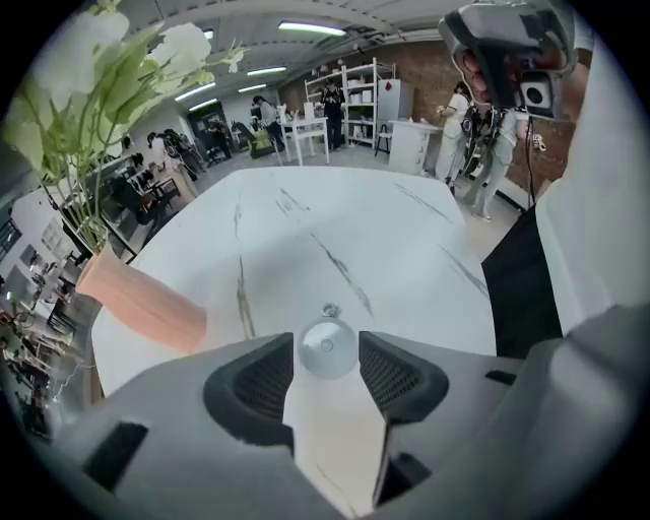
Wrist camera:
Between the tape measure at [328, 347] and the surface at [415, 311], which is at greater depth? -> surface at [415, 311]
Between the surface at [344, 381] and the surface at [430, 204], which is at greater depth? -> surface at [430, 204]
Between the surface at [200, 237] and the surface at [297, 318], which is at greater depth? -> surface at [200, 237]
